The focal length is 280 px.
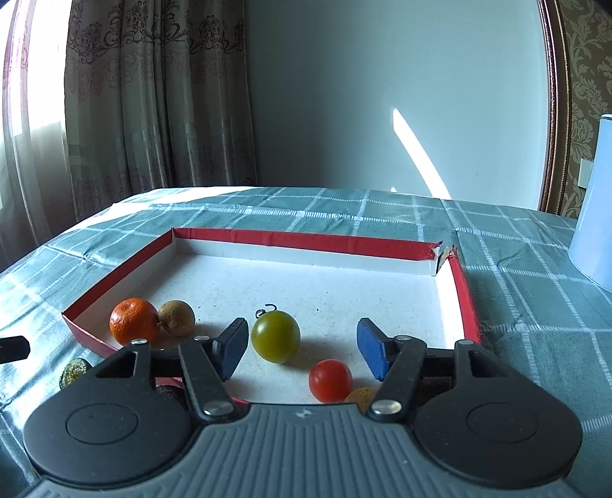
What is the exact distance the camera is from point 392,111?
0.91 meters

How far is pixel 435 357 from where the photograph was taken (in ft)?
0.27

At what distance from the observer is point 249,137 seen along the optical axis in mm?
1257

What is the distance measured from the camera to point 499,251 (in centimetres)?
31.3

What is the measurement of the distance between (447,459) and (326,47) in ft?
4.02

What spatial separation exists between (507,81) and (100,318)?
1134mm

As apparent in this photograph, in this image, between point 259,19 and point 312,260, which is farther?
point 259,19

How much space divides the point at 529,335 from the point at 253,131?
4.361 ft

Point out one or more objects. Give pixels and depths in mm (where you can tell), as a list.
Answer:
- brown kiwi-like fruit [176,318]: 202 mm
- orange mandarin [134,321]: 186 mm
- tan fruit [362,394]: 140 mm
- pale blue container [594,214]
- green tomato [275,336]: 171 mm
- red cherry tomato [329,380]: 154 mm

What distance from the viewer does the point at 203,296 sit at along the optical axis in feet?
0.86

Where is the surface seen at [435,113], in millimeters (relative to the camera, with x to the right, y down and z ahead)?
(456, -484, 825)

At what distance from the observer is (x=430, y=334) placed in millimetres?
203

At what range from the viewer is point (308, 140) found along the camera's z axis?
3.736 ft

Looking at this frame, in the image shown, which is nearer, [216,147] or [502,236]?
[502,236]

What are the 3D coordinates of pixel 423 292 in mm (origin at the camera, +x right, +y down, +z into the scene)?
(111, 35, 248)

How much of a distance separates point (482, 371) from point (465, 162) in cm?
98.0

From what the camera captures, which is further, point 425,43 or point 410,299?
point 425,43

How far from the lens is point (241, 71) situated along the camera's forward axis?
3.646 feet
